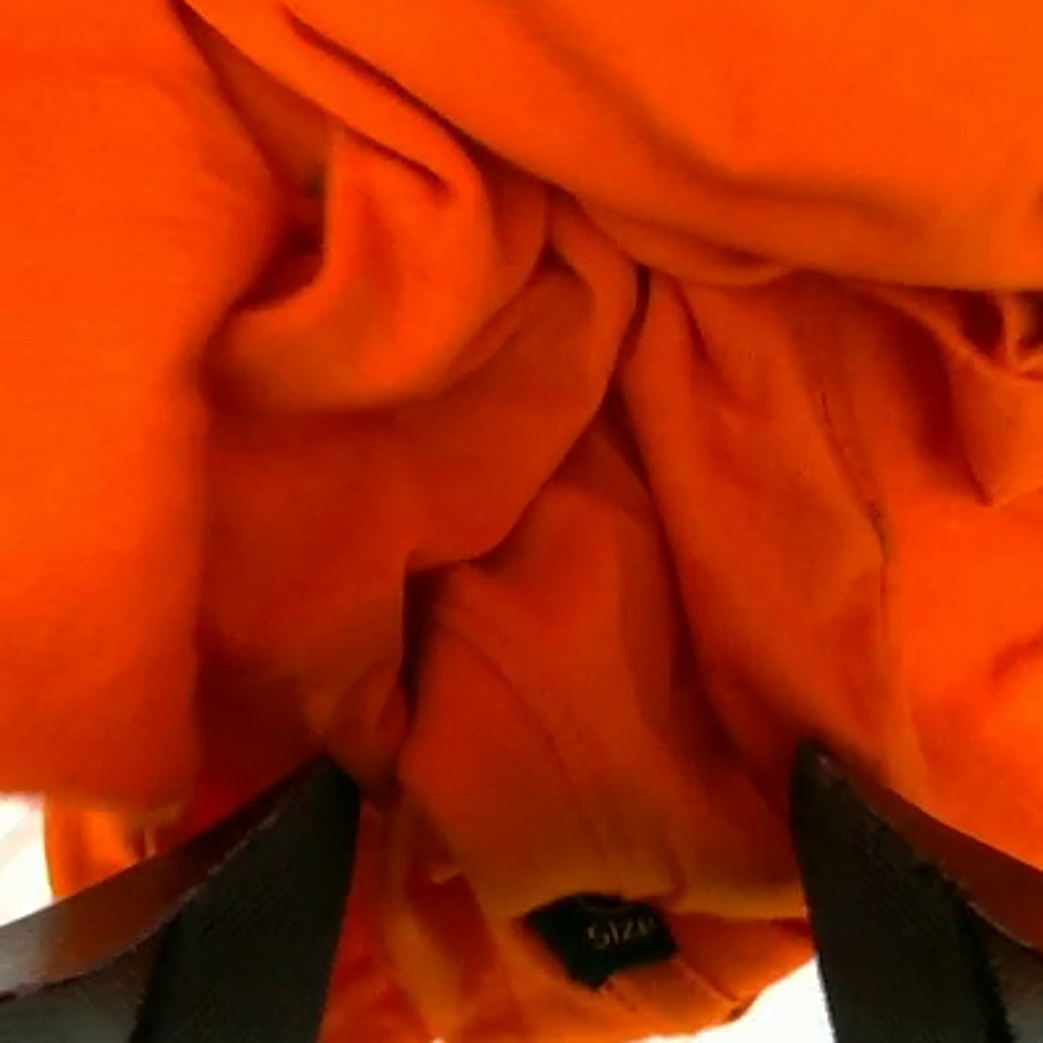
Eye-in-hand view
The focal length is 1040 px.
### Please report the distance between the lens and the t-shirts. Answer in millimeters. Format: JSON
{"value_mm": 139}

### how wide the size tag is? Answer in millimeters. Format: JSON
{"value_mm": 15}

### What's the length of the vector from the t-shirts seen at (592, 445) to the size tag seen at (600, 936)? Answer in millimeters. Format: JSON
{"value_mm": 65}

